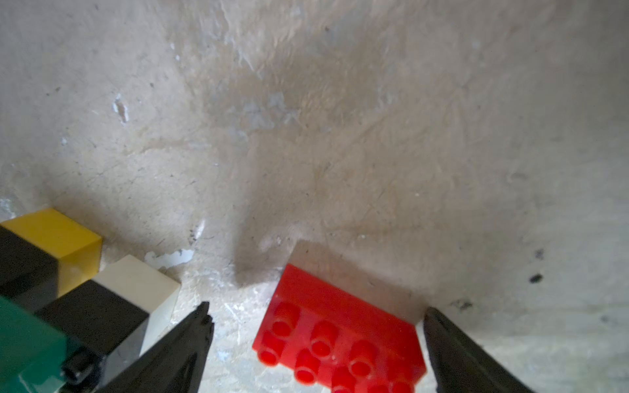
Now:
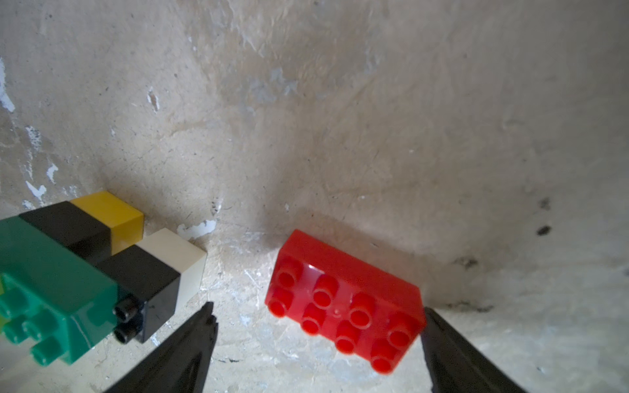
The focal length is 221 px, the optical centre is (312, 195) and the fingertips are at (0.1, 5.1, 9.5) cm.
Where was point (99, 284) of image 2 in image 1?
[42, 338]
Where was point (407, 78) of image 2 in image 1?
[419, 121]
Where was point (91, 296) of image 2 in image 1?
[30, 355]
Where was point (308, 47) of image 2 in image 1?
[315, 75]
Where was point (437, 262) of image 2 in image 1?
[433, 303]
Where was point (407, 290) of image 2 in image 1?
[407, 335]
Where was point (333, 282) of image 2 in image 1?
[332, 330]
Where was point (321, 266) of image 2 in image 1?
[319, 311]
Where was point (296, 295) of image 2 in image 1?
[290, 343]
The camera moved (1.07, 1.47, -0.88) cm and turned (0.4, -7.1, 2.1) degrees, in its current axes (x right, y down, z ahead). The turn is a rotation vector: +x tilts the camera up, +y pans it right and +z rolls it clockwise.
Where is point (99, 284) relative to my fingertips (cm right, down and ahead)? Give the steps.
Match in image 1: (42, 338)
Lens distortion: small
Without the rotation = (42, 338) rotated by (-0.4, 7.1, -2.1) degrees = (105, 330)
Parallax in y = 330 - 284 = 46 px
Pixels from centre = 330 - 195 = 135 px
Depth = (focal length × move down - pixels from centre × move ahead) / parallax = (221 × 1.47 - 135 × (-0.88)) / 46 = (324.87 - (-118.8)) / 46 = 443.67 / 46 = 9.6 cm
Right of the camera ≈ -9.3 cm
Down from the camera ≈ 3.6 cm
From the fingertips = (right, down, depth) - fingertips = (-9.3, 3.6, 9.6) - (0.1, 5.1, 9.5) = (-9.4, -1.5, 0.1) cm
Would closing now pinch that exact spot? no
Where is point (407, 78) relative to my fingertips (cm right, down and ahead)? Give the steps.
Match in image 1: (419, 121)
Lens distortion: small
Without the rotation = (419, 121) rotated by (-0.4, 7.1, -2.1) degrees = (452, 113)
Parallax in x = 452 - 407 = 45 px
Pixels from centre = 452 - 312 = 140 px
Depth = (focal length × move right - pixels from centre × move ahead) / parallax = (221 × 1.07 - 140 × (-0.88)) / 45 = (236.47 - (-123.2)) / 45 = 359.67 / 45 = 8.0 cm
Right of the camera ≈ 3.4 cm
Down from the camera ≈ -4.0 cm
From the fingertips = (right, down, depth) - fingertips = (3.4, -4.0, 8.0) - (0.1, 5.1, 9.5) = (3.3, -9.1, -1.5) cm
Would closing now pinch that exact spot? no
